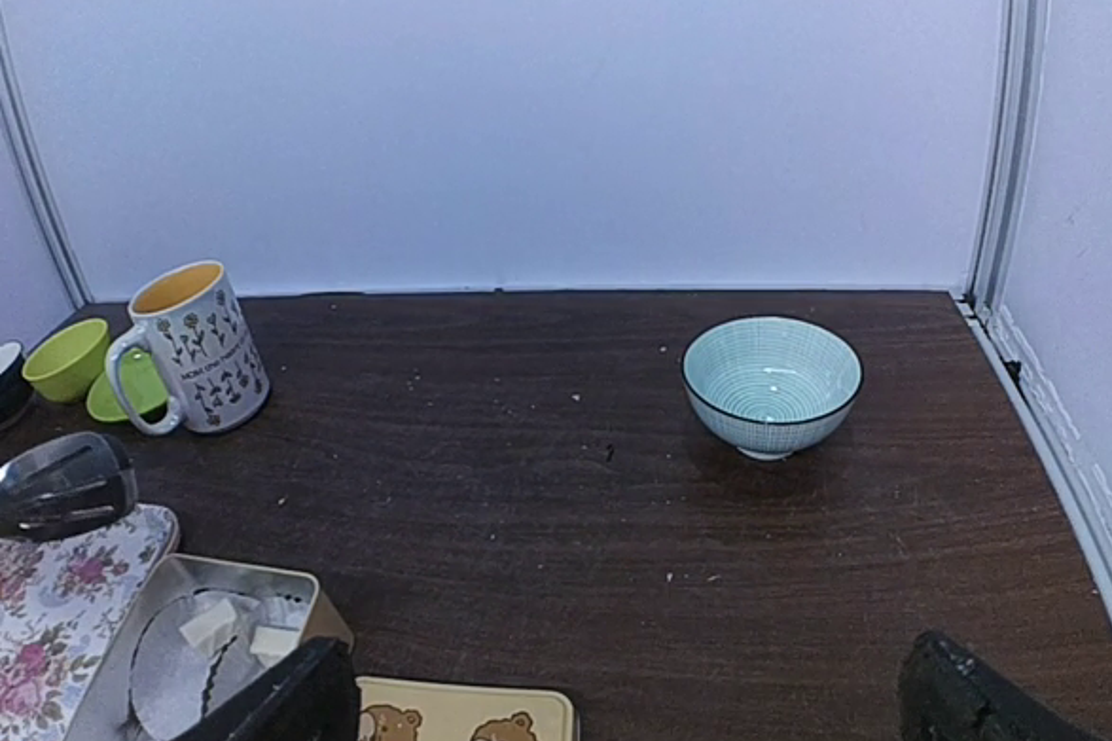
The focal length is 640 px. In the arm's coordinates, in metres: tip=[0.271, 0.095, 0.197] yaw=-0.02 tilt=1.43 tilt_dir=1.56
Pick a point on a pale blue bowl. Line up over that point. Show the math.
Pale blue bowl: pixel (771, 379)
Where the gripper would land: below the image
Offset right in the image ≈ 0.090 m
Offset up in the image ≈ 0.294 m
Image right, in the arm's axes = (cos(yaw), sin(yaw)) = (cos(-0.02), sin(-0.02)) = (1.000, -0.020)
Image up, in the arm's axes = (-sin(yaw), cos(yaw)) = (0.020, 1.000)
Move = offset right × image right + offset up × image up = 0.090 × (1.000, -0.020) + 0.294 × (0.020, 1.000) = (0.096, 0.292) m
Goal = tip + move = (0.271, 0.095) + (0.096, 0.292) = (0.367, 0.387) m
Length of the move = √(0.096² + 0.292²) = 0.307 m
Lined up before the move (within 0.02 m)? 0.307 ≥ 0.02, so no
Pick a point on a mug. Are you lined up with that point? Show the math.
Mug: pixel (186, 317)
Where the gripper would land: below the image
Offset right in the image ≈ -0.323 m
Offset up in the image ≈ 0.300 m
Image right, in the arm's axes = (cos(yaw), sin(yaw)) = (cos(-0.02), sin(-0.02)) = (1.000, -0.020)
Image up, in the arm's axes = (-sin(yaw), cos(yaw)) = (0.020, 1.000)
Move = offset right × image right + offset up × image up = -0.323 × (1.000, -0.020) + 0.300 × (0.020, 1.000) = (-0.317, 0.306) m
Goal = tip + move = (0.271, 0.095) + (-0.317, 0.306) = (-0.046, 0.401) m
Length of the move = √((-0.317)² + 0.306²) = 0.441 m
Lined up (within 0.02 m)? 0.441 ≥ 0.02, so no
